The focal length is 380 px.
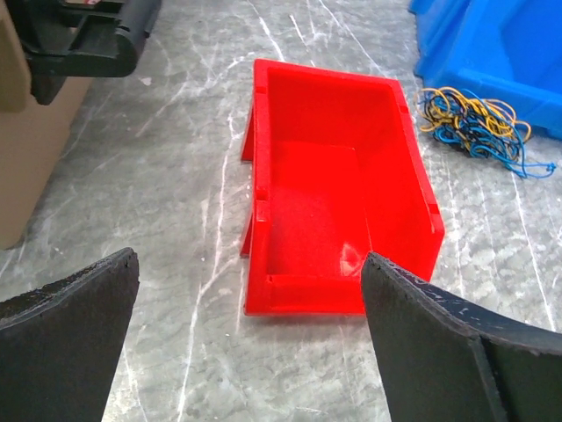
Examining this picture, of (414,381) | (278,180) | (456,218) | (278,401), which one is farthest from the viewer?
(456,218)

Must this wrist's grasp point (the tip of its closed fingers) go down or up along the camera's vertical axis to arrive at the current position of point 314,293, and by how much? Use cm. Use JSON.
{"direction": "down", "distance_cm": 3.4}

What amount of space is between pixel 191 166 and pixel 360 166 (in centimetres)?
15.1

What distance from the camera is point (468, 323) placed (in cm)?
8.1

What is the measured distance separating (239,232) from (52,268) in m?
0.13

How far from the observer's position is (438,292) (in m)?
0.10

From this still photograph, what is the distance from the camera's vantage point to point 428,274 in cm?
25.1

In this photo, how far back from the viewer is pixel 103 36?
7.38 inches

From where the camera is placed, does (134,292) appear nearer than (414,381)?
No

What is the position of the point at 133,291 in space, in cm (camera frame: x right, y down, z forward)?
(-5.6, 3.1, 14.1)

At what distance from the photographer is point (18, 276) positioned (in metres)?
0.24

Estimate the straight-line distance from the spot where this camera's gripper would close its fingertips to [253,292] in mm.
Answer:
89

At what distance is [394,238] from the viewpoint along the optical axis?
28.3 centimetres

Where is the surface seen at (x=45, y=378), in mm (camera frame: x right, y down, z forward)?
(-54, 38, 84)

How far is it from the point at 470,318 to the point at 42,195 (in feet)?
0.96

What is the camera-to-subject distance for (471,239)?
34.6 cm

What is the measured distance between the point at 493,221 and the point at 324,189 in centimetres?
16.7

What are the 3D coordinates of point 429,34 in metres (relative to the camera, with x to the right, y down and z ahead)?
(0.175, -0.207, 0.452)

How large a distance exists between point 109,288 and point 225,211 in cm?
18.9

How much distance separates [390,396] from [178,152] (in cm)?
26.3

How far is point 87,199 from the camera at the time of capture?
0.925ft

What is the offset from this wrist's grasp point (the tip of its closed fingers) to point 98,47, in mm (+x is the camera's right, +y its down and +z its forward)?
(-77, -99, 33)

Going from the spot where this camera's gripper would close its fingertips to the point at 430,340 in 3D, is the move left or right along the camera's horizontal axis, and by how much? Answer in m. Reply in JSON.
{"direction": "right", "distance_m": 0.047}

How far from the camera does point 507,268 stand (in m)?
0.34

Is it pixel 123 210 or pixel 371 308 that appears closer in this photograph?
pixel 371 308

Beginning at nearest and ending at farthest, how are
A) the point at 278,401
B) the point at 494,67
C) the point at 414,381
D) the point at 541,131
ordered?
the point at 414,381 < the point at 278,401 < the point at 541,131 < the point at 494,67

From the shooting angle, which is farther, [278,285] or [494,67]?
[494,67]
